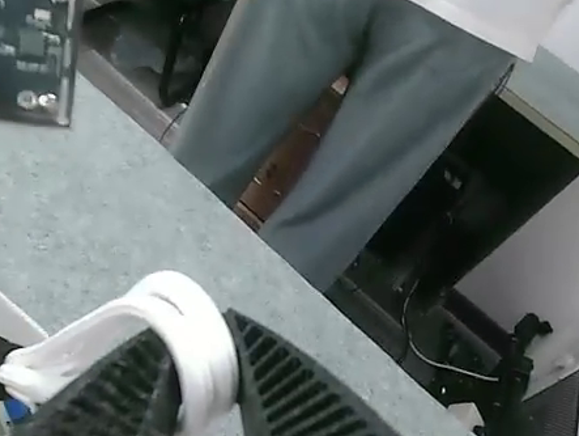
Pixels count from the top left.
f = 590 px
Between pixel (335, 11) and pixel (282, 240), the object deeper in the scene is pixel (282, 240).
The picture puts pixel (204, 419) at a depth of 11.7 centimetres.
Going straight from pixel (107, 25) to pixel (204, 419) covers 197.8 centimetres.
The front-to-back separation from pixel (484, 402) back to pixel (107, 25) is 36.4 centimetres.
